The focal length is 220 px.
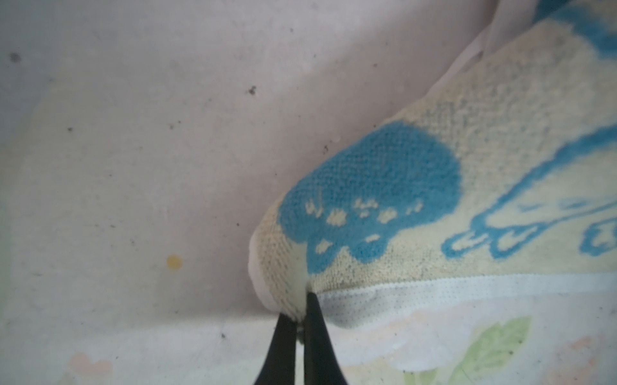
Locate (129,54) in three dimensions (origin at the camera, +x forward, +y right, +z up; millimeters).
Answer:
(70, -55, 40)

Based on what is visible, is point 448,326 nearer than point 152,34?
No

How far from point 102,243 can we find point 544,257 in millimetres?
190

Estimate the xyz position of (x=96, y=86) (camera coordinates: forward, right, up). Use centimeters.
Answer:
(7.1, -6.7, 3.0)

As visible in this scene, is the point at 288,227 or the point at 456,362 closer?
the point at 288,227

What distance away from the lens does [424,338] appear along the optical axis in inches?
4.32

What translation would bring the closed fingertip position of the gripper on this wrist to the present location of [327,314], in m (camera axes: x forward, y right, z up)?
(0.005, 0.013, -0.004)

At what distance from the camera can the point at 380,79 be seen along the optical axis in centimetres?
7.9

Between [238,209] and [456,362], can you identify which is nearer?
[238,209]

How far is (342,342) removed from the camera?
104mm

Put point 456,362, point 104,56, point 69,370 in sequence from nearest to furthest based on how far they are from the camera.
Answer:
point 104,56 < point 69,370 < point 456,362

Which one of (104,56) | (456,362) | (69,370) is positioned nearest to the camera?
(104,56)

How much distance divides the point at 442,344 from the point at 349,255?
0.074 meters

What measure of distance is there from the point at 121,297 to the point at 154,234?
1.17 inches

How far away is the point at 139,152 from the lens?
77mm

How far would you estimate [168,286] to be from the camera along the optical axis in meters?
0.088

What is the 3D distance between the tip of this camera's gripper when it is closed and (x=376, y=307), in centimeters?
3.6

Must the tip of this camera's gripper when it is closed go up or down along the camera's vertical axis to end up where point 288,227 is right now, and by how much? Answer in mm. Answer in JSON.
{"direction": "up", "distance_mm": 36}

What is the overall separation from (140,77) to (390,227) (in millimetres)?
103

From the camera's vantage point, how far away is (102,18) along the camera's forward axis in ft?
0.221

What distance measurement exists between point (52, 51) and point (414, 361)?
19.0 cm

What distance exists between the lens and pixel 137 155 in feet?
0.252

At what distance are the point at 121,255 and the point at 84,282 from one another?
0.018 m

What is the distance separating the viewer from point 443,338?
0.111 metres

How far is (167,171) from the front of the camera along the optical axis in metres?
0.079

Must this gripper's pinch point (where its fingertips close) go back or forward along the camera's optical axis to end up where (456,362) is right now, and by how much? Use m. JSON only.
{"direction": "forward", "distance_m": 0.022}

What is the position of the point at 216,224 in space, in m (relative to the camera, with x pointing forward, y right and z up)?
(0.085, -0.033, -0.014)
